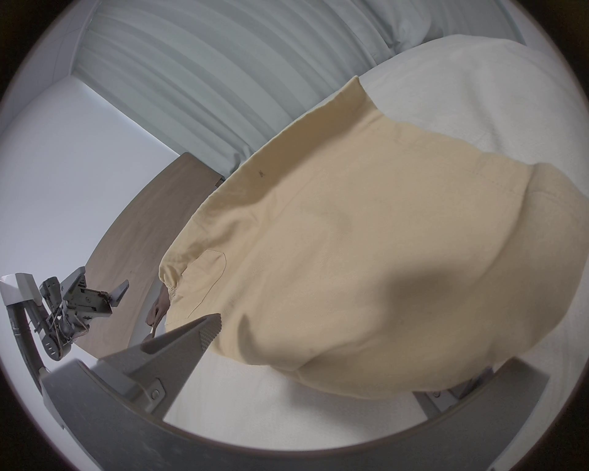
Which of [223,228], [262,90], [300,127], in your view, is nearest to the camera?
[300,127]

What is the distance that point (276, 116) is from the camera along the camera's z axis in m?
0.88

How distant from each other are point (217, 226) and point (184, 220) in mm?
974

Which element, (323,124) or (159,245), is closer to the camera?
(323,124)

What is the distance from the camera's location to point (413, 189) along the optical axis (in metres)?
0.08

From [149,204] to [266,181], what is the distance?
1.09m

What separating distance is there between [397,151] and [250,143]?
1.19m

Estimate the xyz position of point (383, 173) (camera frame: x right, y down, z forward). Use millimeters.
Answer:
(63, -44, 97)

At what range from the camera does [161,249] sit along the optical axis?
2.521 feet

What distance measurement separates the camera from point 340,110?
12.8cm

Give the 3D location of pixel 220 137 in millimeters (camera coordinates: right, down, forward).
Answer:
(-539, -736, 997)

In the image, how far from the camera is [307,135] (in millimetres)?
143

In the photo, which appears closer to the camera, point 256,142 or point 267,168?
point 267,168

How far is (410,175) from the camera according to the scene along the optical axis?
8.3cm

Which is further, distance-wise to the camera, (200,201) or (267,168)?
(200,201)

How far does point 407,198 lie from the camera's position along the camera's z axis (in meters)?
0.08

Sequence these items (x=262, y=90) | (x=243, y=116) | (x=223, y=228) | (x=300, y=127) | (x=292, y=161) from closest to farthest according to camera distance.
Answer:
(x=300, y=127) < (x=292, y=161) < (x=223, y=228) < (x=262, y=90) < (x=243, y=116)

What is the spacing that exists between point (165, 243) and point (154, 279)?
223 millimetres

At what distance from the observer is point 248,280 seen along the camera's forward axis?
11.1 centimetres

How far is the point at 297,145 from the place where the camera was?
0.15 m

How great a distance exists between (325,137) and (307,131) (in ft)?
0.07

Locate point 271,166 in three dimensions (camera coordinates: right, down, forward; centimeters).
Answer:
(-2.3, -7.5, 16.1)

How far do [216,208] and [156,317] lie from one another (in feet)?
1.33
